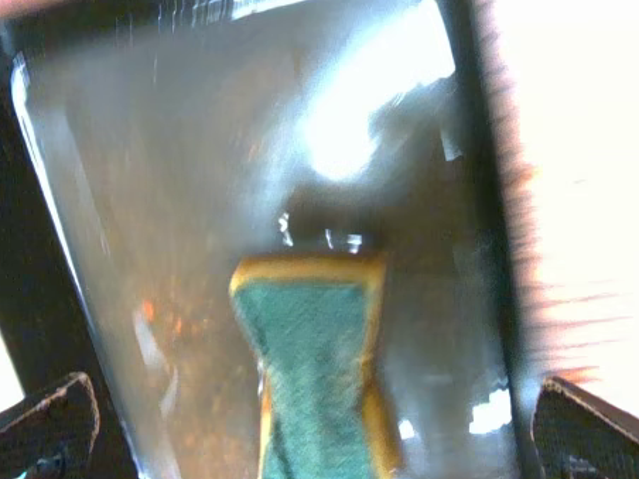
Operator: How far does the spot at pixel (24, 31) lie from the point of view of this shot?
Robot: 16.3 centimetres.
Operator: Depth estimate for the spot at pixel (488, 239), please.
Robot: 16.8 centimetres.
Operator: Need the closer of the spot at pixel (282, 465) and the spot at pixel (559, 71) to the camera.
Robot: The spot at pixel (559, 71).
